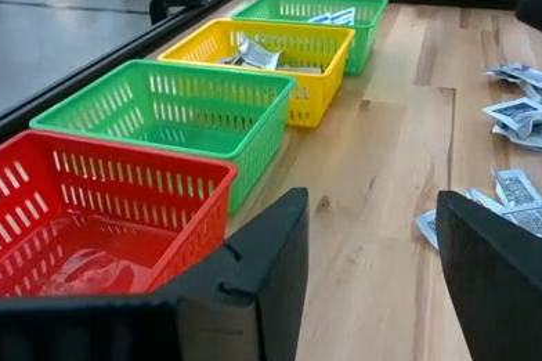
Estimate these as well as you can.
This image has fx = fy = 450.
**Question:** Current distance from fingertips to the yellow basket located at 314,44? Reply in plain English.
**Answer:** Distance is 37.4cm.

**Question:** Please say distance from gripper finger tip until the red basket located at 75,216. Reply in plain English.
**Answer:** 26.9cm away.

